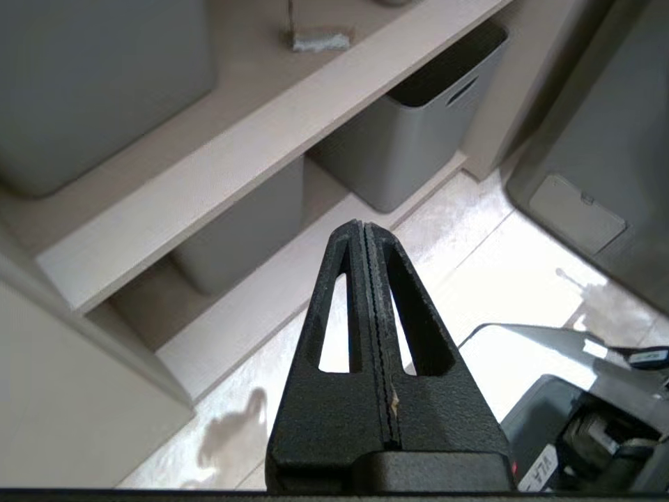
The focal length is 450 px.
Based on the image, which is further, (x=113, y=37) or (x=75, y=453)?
(x=75, y=453)

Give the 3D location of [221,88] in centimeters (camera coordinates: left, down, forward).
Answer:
(13.1, -18.8, 52.1)

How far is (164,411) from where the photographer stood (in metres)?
0.651

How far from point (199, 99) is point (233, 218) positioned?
216 millimetres

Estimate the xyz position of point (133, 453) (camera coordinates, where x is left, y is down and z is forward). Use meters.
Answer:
(0.301, 0.302, 0.659)

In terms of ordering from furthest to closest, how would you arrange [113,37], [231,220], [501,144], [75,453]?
[501,144], [231,220], [75,453], [113,37]

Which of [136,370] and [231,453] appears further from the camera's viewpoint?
[231,453]

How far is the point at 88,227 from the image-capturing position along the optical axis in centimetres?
42.6

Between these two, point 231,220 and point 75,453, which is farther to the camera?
point 231,220

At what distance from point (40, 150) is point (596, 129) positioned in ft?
2.569

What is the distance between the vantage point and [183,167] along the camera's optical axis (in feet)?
1.525

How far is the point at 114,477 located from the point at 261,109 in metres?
0.582

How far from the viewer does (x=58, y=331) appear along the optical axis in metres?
0.368

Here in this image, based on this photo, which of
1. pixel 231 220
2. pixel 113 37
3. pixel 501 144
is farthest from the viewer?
pixel 501 144

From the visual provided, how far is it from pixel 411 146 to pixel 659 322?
1.994 ft

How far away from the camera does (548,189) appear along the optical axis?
0.895 m

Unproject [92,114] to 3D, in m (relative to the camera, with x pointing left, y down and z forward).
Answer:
(0.226, -0.127, 0.415)

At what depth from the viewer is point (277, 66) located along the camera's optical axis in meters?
0.543

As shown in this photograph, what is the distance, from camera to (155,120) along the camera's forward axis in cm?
48.0

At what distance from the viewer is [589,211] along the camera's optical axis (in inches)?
33.39

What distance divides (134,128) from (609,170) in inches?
29.05

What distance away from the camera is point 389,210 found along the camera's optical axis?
92.6 centimetres

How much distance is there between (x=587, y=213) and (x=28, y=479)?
943 millimetres
